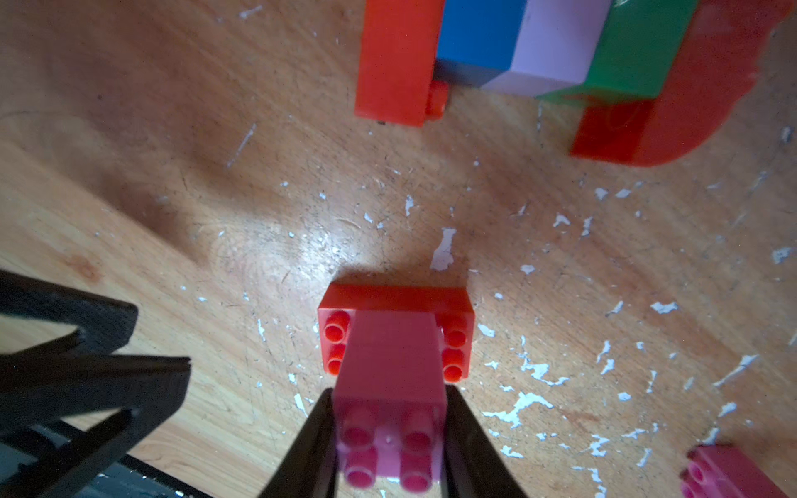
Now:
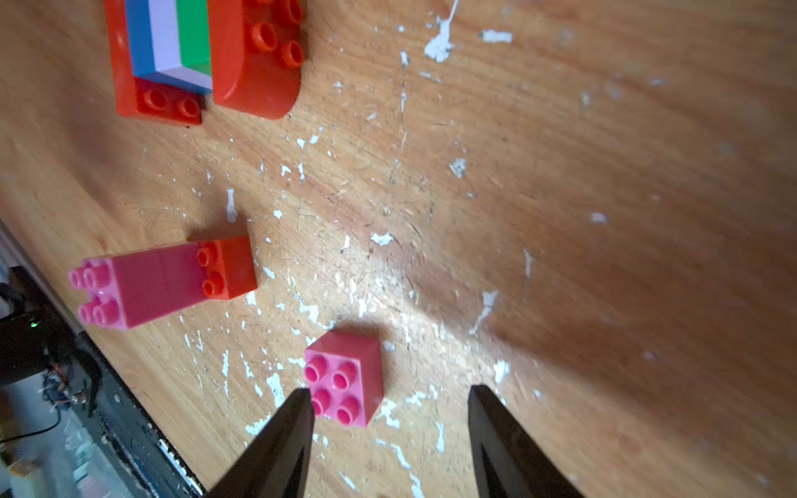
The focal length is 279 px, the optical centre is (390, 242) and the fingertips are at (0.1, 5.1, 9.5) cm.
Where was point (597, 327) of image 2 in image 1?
out of view
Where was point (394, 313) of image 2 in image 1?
[644, 370]
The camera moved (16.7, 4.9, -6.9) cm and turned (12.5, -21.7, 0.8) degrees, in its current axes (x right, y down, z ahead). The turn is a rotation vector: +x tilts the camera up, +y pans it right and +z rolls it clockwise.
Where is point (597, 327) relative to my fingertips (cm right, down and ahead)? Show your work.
In image 1: out of view, so can't triangulate
Depth ≈ 10.1 cm
Right of the camera ≈ 7.5 cm
Down from the camera ≈ 2.9 cm
Offset = (right, down, depth) - fingertips = (7.5, 2.9, 10.1) - (0.1, 5.1, 9.5) = (7.4, -2.2, 0.6) cm
Between the fingers? no
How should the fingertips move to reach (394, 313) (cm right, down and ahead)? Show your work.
In image 1: (644, 370)
Lens distortion: small
Without the rotation = (644, 370) rotated by (-12.5, 21.7, -0.8) degrees = (1095, 598)
Parallax in x = 1095 - 394 = 701 px
Pixels from centre = 1095 - 390 = 705 px
Depth = (focal length × move right - pixels from centre × move ahead) / parallax = (279 × 16.7 - 705 × (-6.9)) / 701 = (4659.3 - (-4864.5)) / 701 = 9523.8 / 701 = 13.6 cm
Right of the camera ≈ 0.2 cm
Down from the camera ≈ 3.2 cm
Offset = (right, down, depth) - fingertips = (0.2, 3.2, 13.6) - (0.1, 5.1, 9.5) = (0.1, -1.9, 4.1) cm
Between the fingers? no
